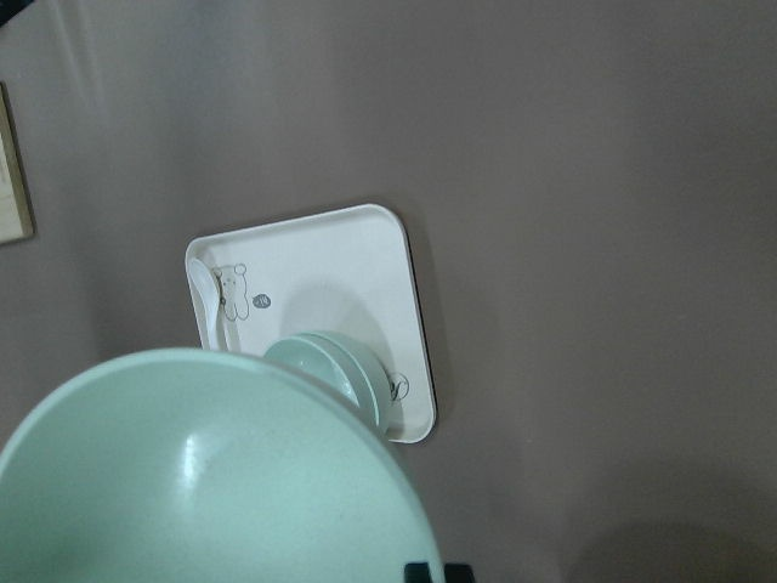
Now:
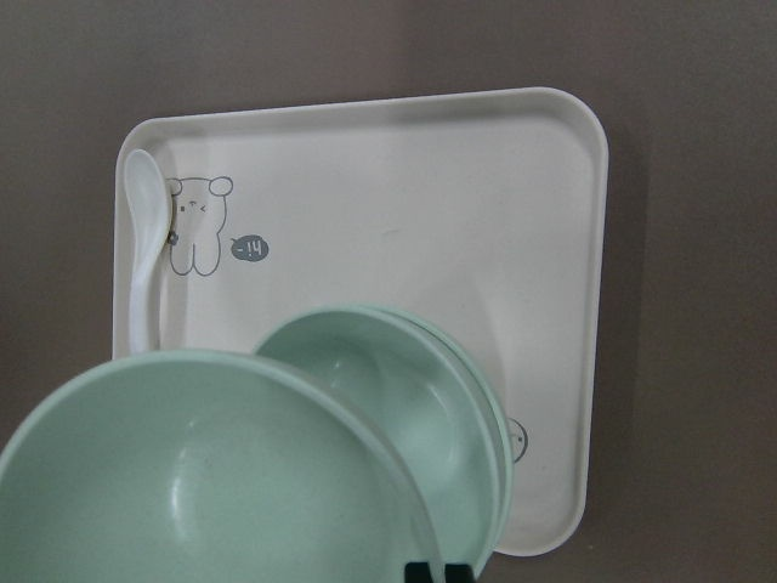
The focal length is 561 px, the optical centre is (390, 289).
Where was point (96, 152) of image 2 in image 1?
[174, 257]
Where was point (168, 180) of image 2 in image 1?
[213, 270]
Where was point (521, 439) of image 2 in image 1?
[406, 383]
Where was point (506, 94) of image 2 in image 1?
[355, 207]
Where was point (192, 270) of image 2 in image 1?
[237, 317]
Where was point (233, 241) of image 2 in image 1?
[253, 298]
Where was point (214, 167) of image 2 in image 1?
[234, 259]
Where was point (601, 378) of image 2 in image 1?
[430, 346]
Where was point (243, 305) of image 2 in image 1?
[265, 333]
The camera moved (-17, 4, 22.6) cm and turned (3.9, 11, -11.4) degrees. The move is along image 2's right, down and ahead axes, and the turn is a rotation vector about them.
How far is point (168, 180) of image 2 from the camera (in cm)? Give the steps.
Same point in image 1: (213, 270)
Lens distortion: small
Corrected for the turn = (213, 270) rotated by (-3.9, -11, 11.4) degrees = (91, 259)
Shift in y = 259 - 180 = 79 px
Pixels from centre = 259 - 289 = -30 px
Depth = (focal length * move down - pixels from centre * move ahead) / shift = (561 * 4 - (-30) * 22.6) / 79 = (2244 - (-678)) / 79 = 2922 / 79 = 37.0 cm
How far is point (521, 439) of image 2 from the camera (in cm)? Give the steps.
Same point in image 1: (406, 383)
Lens distortion: small
Corrected for the turn = (406, 383) rotated by (-3.9, -11, 11.4) degrees = (274, 415)
Shift in x = 274 - 521 = -247 px
Pixels from centre = 274 - 390 = -116 px
Depth = (focal length * move right - pixels from centre * move ahead) / shift = (561 * (-17) - (-116) * 22.6) / (-247) = (-9537 - (-2621.6)) / (-247) = -6915.4 / (-247) = 28.0 cm
